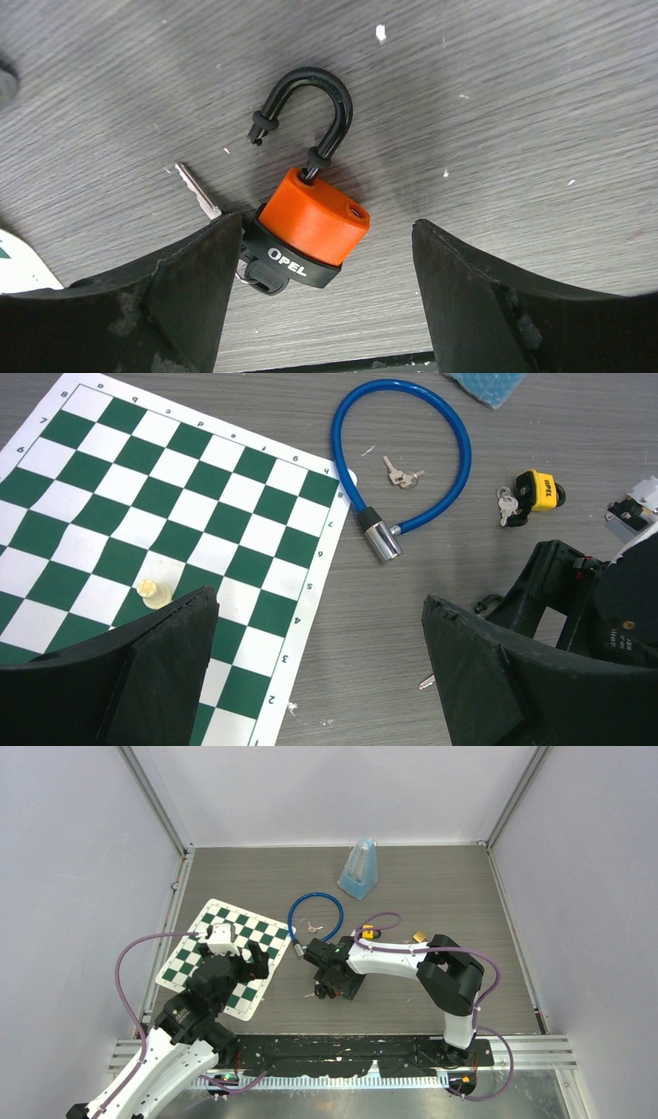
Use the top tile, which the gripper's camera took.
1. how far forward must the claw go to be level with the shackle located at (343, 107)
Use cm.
2cm
